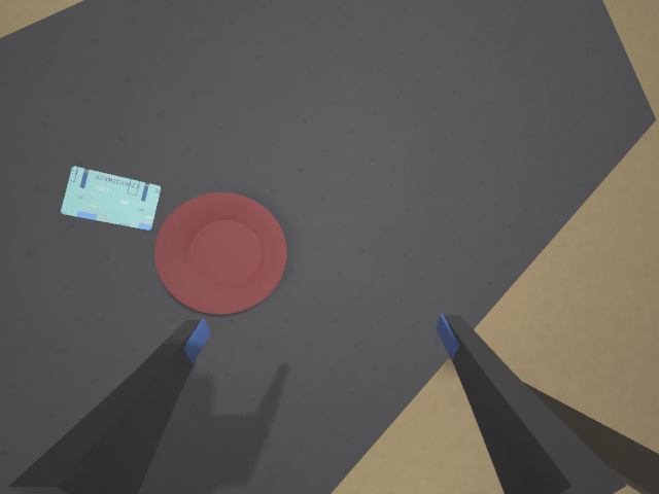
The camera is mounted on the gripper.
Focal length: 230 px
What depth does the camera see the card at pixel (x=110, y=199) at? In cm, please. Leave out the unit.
25.9
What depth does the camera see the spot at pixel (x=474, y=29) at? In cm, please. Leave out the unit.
39.1
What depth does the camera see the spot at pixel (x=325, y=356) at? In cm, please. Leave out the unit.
32.4
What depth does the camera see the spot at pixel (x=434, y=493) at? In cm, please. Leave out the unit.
117.5
